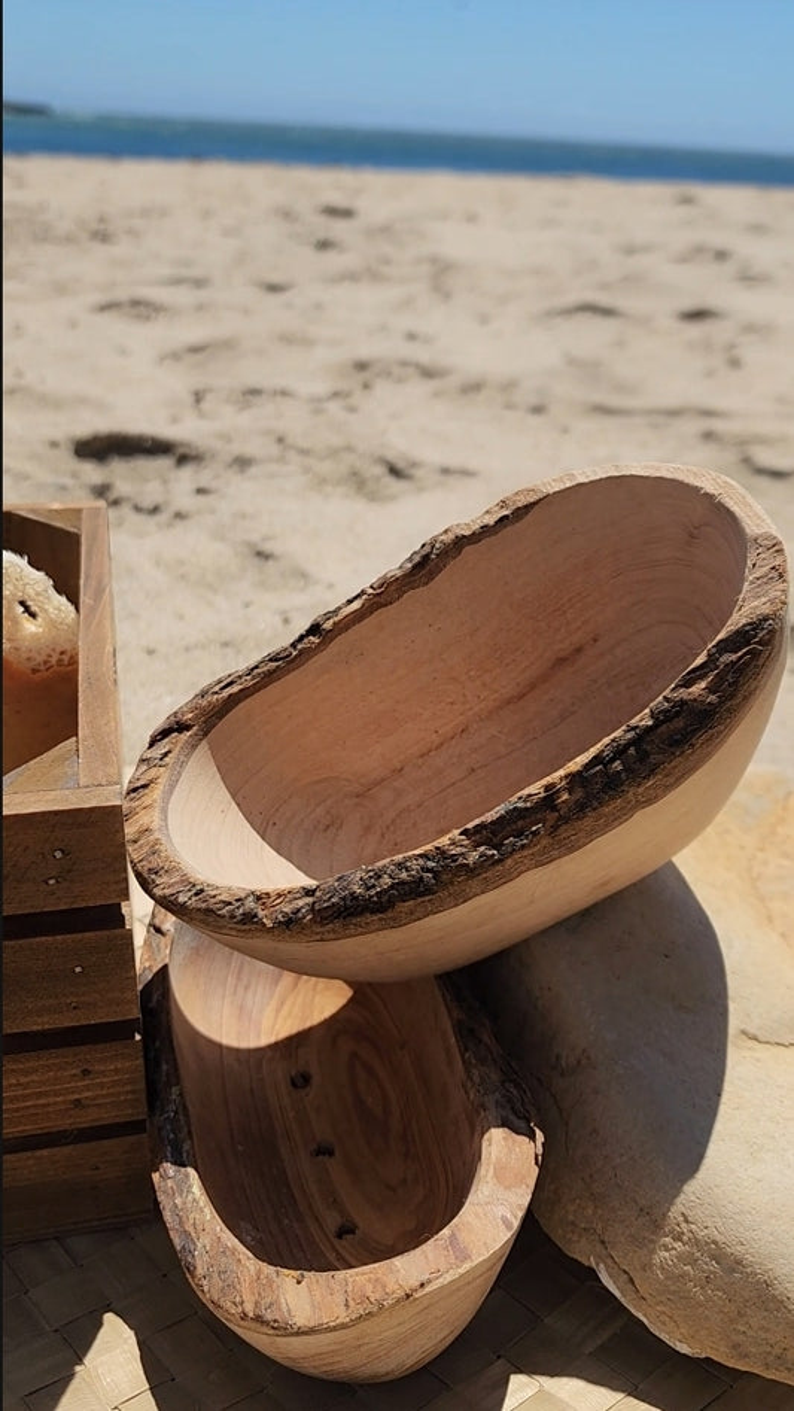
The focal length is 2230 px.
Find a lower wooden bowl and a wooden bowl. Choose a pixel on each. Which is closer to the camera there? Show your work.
Lower wooden bowl: at (329, 1155), depth ≈ 82.5 cm
Wooden bowl: at (475, 732), depth ≈ 90.8 cm
Depths: 82.5 < 90.8
Answer: lower wooden bowl
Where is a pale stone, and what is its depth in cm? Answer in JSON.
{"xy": [674, 1083], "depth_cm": 78.3}
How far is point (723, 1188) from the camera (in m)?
0.754
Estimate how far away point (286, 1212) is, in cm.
79.1
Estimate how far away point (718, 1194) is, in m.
0.753
